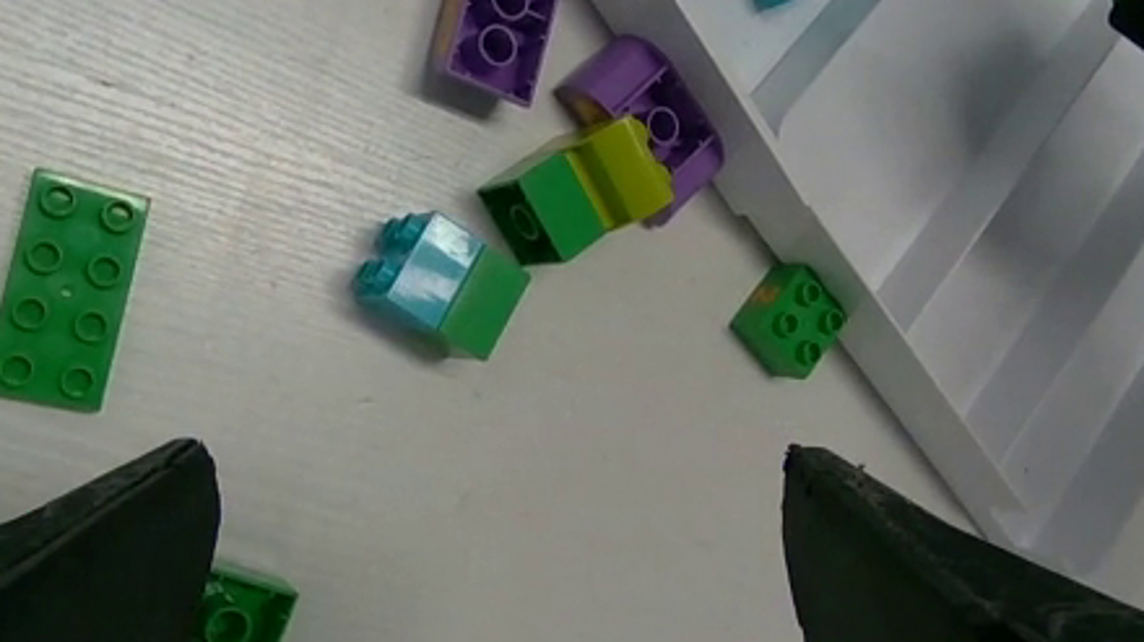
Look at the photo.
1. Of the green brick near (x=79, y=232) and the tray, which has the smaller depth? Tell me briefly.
The green brick, by the look of it.
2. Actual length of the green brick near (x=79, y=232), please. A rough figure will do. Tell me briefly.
6 centimetres or so.
